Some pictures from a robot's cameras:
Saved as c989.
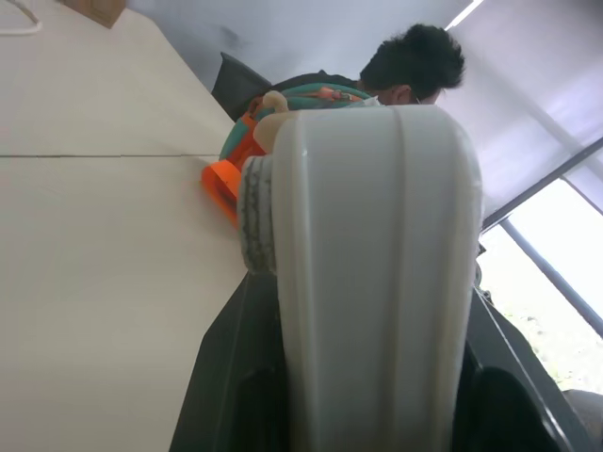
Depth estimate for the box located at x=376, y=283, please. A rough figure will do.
Approximately 6 cm.

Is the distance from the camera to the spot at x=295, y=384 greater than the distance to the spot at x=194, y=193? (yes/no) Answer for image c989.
No.

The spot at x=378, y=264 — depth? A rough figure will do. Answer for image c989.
Approximately 6 cm.

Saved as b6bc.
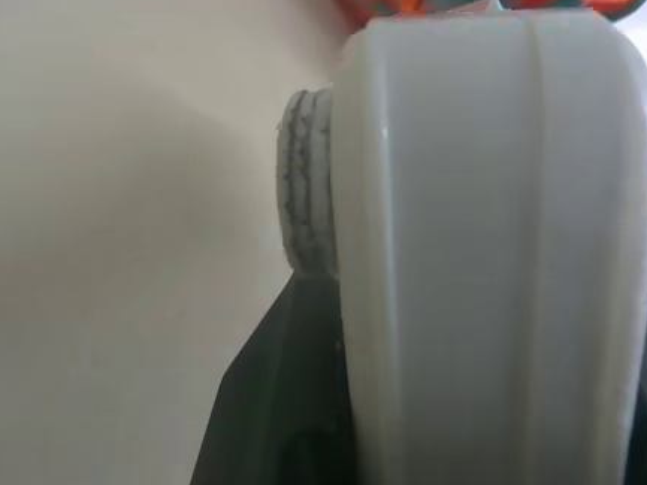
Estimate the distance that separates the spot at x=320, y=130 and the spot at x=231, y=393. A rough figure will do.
Approximately 3 cm.

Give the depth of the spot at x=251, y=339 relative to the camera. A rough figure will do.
Approximately 7 cm.

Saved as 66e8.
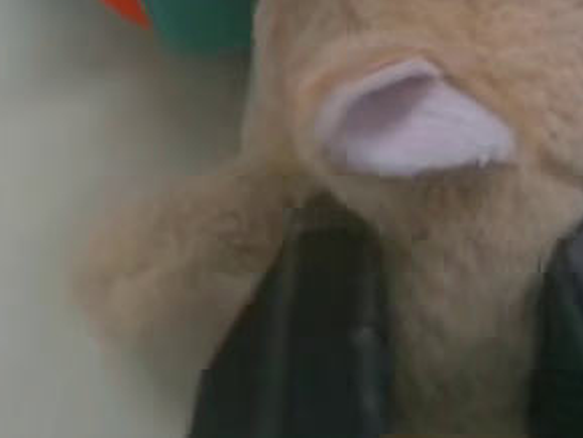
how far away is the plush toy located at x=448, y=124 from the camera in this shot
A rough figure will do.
Approximately 7 cm.

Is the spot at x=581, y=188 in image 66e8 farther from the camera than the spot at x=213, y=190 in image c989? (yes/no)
No.

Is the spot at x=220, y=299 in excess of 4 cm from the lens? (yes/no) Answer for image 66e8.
Yes.

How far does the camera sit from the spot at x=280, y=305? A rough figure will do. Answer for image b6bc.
Approximately 8 cm.

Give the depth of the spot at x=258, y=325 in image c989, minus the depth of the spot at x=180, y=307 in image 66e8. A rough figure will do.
-2 cm.

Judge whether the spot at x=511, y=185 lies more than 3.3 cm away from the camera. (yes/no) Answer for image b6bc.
Yes.

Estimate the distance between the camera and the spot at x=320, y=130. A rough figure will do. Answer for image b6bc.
Approximately 6 cm.

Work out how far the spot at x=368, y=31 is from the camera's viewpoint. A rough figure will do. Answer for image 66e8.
Approximately 8 cm.

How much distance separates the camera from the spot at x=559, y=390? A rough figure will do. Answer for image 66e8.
Approximately 7 cm.

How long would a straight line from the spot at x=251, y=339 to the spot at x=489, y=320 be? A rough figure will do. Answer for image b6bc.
Approximately 3 cm.

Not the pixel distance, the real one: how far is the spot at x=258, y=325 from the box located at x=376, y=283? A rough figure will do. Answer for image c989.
Approximately 2 cm.

